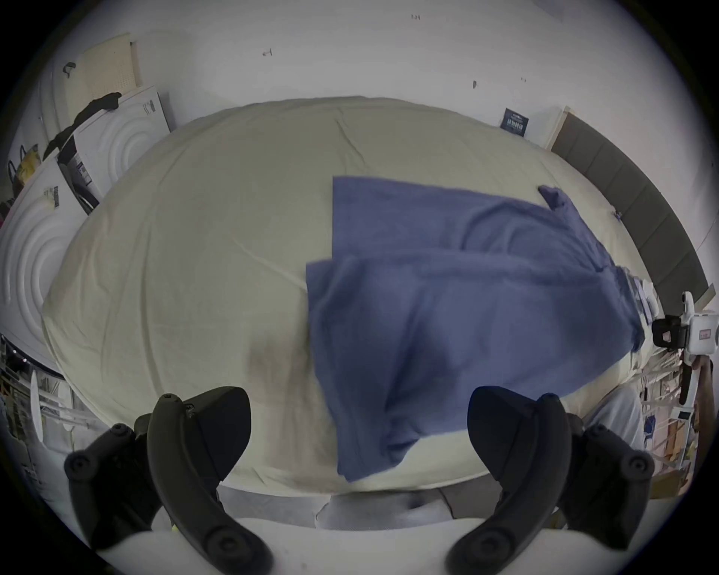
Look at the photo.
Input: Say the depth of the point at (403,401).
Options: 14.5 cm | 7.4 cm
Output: 14.5 cm
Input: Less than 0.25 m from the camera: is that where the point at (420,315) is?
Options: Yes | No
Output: Yes
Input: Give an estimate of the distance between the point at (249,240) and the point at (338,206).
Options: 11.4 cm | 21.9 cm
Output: 11.4 cm
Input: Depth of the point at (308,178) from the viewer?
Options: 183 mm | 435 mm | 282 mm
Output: 282 mm
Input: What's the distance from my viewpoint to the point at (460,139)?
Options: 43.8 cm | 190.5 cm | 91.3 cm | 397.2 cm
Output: 43.8 cm
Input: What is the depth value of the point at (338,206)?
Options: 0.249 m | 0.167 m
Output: 0.249 m
